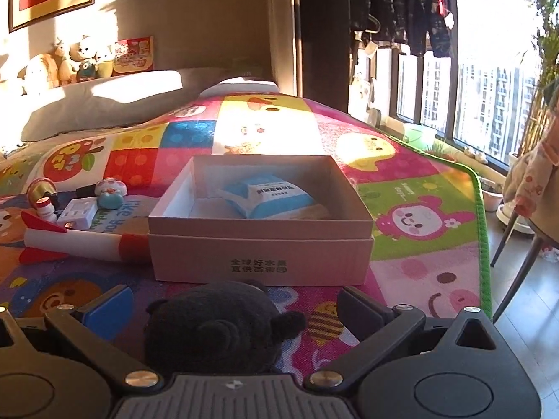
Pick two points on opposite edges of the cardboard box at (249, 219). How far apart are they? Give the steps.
True size ~ 18.9 cm
Opposite edges: (148, 218), (373, 221)
Size in the image = sqrt((373 - 148)**2 + (221 - 218)**2) = 225 px
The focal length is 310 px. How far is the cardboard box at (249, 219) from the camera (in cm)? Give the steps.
Depth = focal length * true size / size in the image = 310 * 18.9 / 225 = 26.0 cm
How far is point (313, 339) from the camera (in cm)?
21.9
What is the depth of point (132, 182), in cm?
51.8
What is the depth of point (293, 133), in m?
0.567
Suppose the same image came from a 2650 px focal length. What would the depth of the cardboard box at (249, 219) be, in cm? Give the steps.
Depth = focal length * true size / size in the image = 2650 * 18.9 / 225 = 222.6 cm
